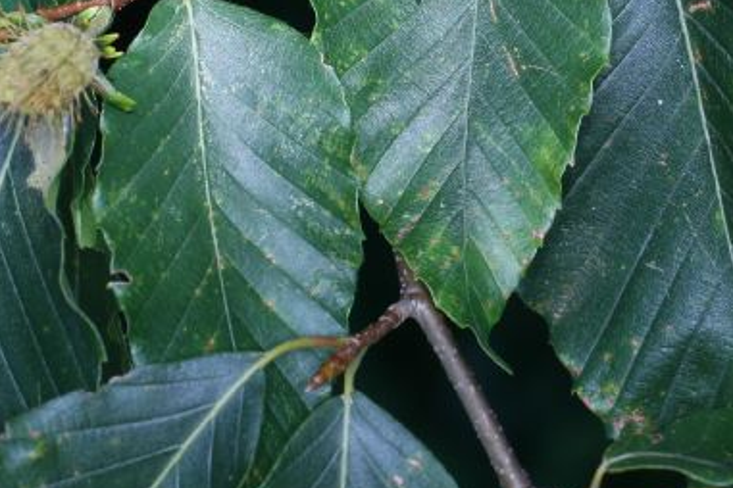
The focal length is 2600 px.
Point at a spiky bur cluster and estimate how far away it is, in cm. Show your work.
Pixel: (49, 83)
Edges: (31, 187), (62, 22)
Size in pixels = sqrt((62 - 31)^2 + (187 - 22)^2) = 168 px
Actual size ≈ 2.0 cm
Depth = focal length * actual size / size in pixels = 2600 * 2.0 / 168 = 31.0 cm
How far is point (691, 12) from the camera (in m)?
0.33
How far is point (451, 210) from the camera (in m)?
0.31
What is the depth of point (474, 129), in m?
0.31
